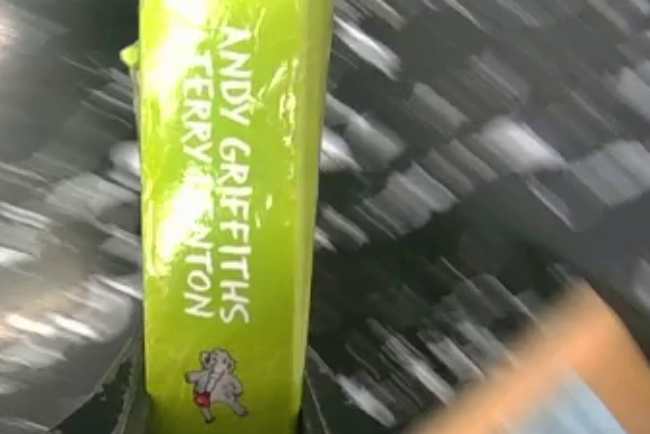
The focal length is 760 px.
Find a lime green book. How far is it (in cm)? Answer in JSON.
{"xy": [232, 51], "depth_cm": 10.1}
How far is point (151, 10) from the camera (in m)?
0.102
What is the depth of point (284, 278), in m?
0.106
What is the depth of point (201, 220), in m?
0.106
